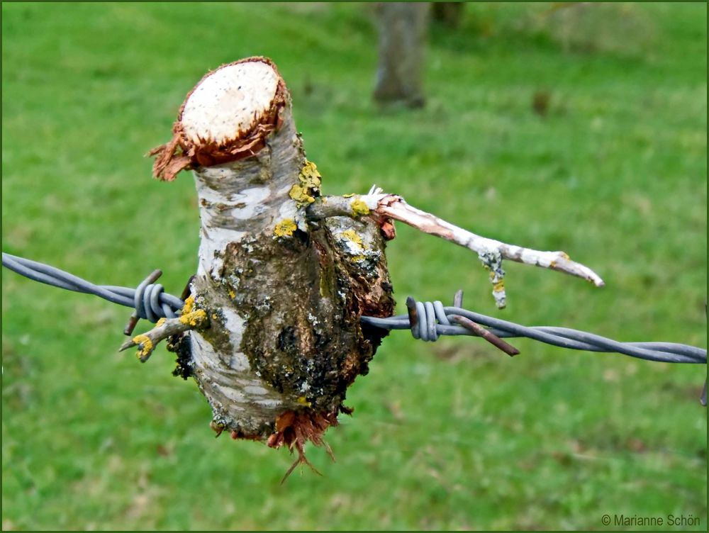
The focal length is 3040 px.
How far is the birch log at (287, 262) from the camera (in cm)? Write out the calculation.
Edge pixels: (264, 56), (302, 462)
Real size ≈ 13.9 cm
Apparent size = √((302 − 264)² + (462 − 56)²) = 408 px
Distance from the camera = focal length × real size / apparent size = 3040 × 13.9 / 408 = 103.6 cm
